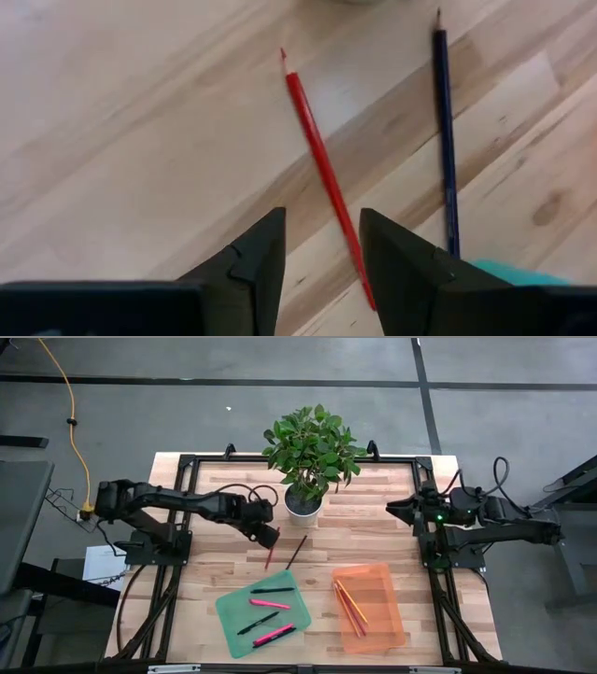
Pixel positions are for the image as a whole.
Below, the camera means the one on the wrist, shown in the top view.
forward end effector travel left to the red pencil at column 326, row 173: 0.077 m
